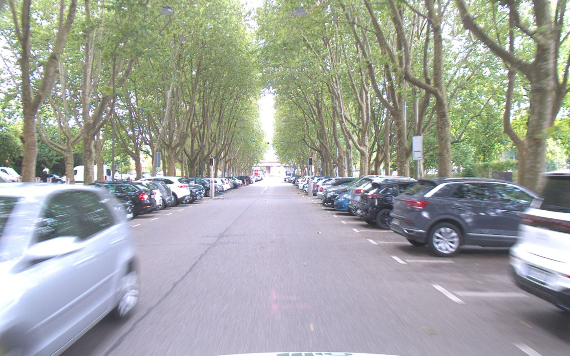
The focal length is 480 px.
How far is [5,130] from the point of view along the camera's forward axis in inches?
2526

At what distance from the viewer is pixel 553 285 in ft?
15.2

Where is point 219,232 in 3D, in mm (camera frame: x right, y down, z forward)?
(-1922, 1502, 13092)

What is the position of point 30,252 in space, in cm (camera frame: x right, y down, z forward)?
(-185, 53, 343)

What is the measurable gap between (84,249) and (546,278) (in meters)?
4.33

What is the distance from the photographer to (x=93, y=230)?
3.94 meters

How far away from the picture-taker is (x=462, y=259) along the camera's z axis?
8.92 metres

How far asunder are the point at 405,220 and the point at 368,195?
5.30m

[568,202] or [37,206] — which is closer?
[568,202]

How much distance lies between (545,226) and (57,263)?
181 inches

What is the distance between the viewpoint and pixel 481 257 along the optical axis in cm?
937

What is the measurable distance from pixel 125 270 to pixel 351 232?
888 cm

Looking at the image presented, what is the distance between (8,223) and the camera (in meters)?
4.83

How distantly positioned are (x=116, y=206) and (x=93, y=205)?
668 mm

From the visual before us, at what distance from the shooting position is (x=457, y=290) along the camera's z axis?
258 inches

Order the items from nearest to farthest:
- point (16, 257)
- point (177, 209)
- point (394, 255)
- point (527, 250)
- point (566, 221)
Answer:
point (16, 257), point (566, 221), point (527, 250), point (394, 255), point (177, 209)

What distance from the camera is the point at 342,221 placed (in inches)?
654

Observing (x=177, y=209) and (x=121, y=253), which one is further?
(x=177, y=209)

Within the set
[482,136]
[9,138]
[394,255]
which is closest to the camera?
[394,255]

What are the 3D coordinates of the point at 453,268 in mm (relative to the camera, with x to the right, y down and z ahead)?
(2818, 1526, 8229)

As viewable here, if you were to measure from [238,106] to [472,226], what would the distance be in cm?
7011

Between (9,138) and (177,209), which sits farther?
(9,138)

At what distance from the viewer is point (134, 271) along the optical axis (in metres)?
5.21
